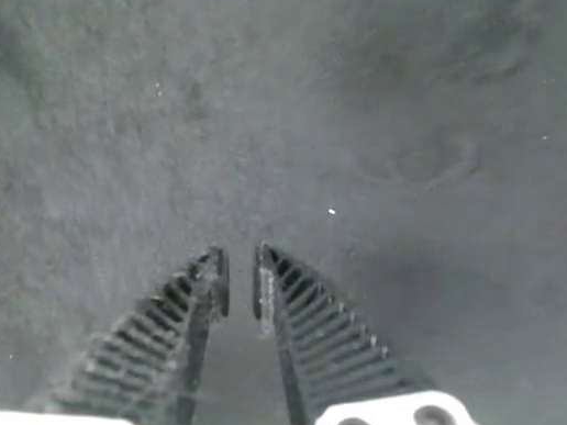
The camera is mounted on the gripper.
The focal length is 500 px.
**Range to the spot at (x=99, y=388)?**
about 8.4 centimeters

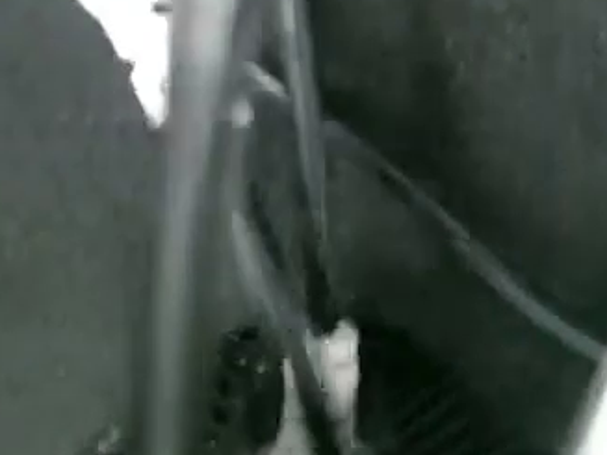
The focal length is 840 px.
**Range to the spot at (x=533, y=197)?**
about 12.4 centimeters

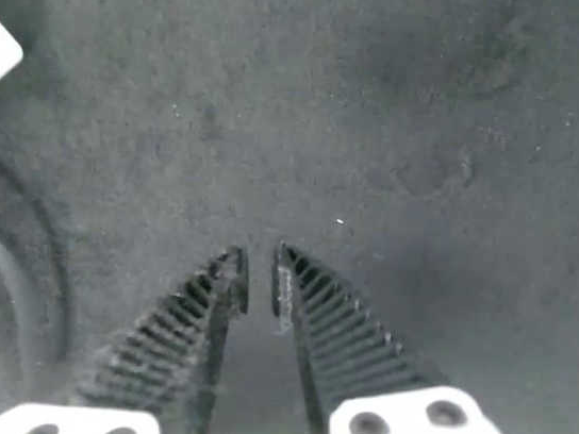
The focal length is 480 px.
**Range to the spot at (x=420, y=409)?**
about 7.8 centimeters

